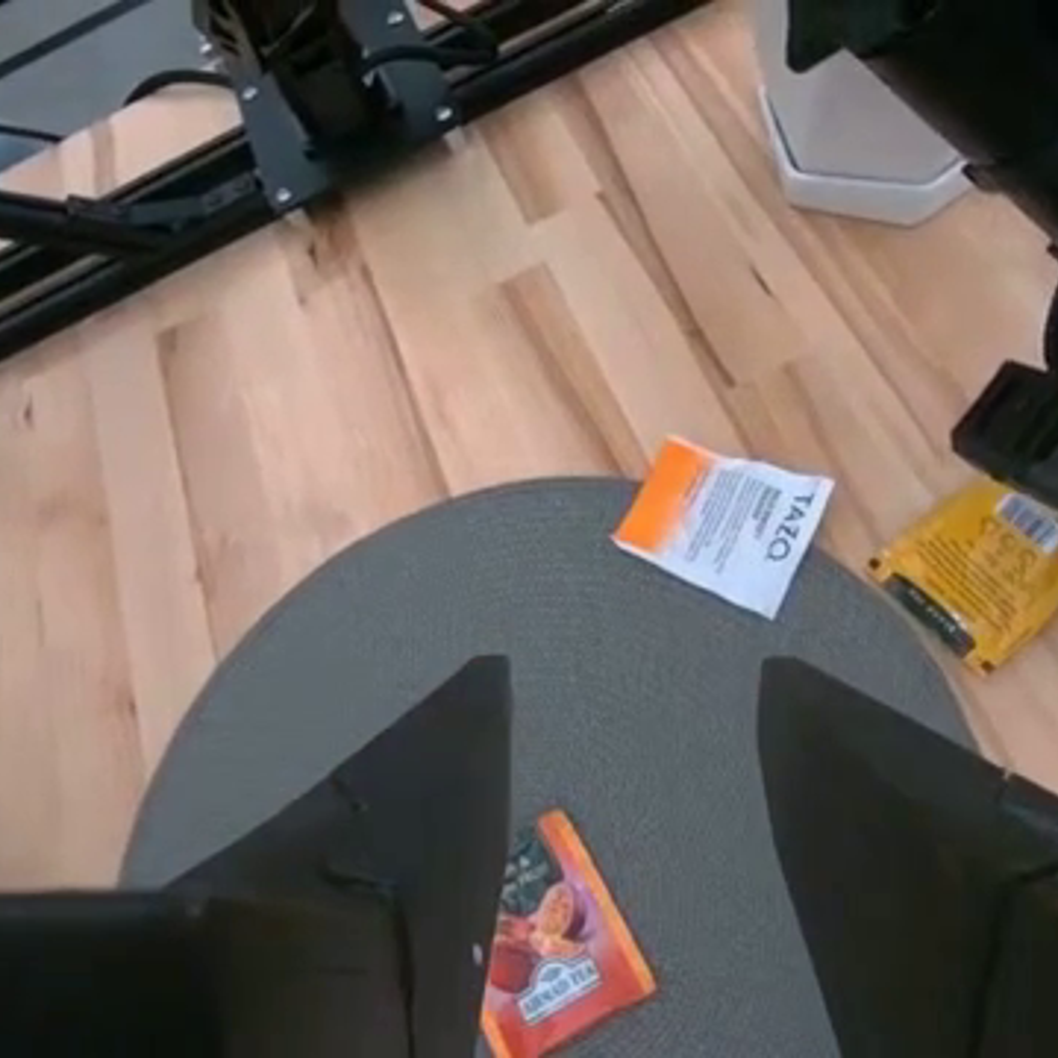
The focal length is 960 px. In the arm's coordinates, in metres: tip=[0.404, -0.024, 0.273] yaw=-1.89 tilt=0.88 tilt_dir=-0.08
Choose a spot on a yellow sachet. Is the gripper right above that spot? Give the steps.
Yellow sachet: at (988, 562)
Going straight down, the gripper lands at: (797, 932)
Gap right in the image: about 0.091 m
Gap up in the image: about 0.133 m
Image right, in the arm's axes = (cos(yaw), sin(yaw)) = (cos(-1.89), sin(-1.89)) = (-0.314, -0.949)
Image up, in the arm's axes = (-sin(yaw), cos(yaw)) = (0.949, -0.314)
Move = gap right * image right + gap up * image up = 0.091 * (-0.314, -0.949) + 0.133 * (0.949, -0.314) = (0.098, -0.128) m
Target = tip + move = (0.404, -0.024) + (0.098, -0.128) = (0.502, -0.152) m
Length of the move = sqrt(0.098^2 + (-0.128)^2) = 0.161 m
Lined up (within 0.02 m)? 0.161 >= 0.02, so no
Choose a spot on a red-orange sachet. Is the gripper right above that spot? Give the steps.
Red-orange sachet: at (571, 974)
Going straight down, the gripper lands at: (797, 932)
Gap right in the image: about -0.084 m
Gap up in the image: about -0.013 m
Image right, in the arm's axes = (cos(yaw), sin(yaw)) = (cos(-1.89), sin(-1.89)) = (-0.314, -0.949)
Image up, in the arm's axes = (-sin(yaw), cos(yaw)) = (0.949, -0.314)
Move = gap right * image right + gap up * image up = -0.084 * (-0.314, -0.949) + (-0.013) * (0.949, -0.314) = (0.014, 0.084) m
Target = tip + move = (0.404, -0.024) + (0.014, 0.084) = (0.418, 0.060) m
Length of the move = sqrt(0.014^2 + 0.084^2) = 0.085 m
Lined up (within 0.02 m)? 0.085 >= 0.02, so no
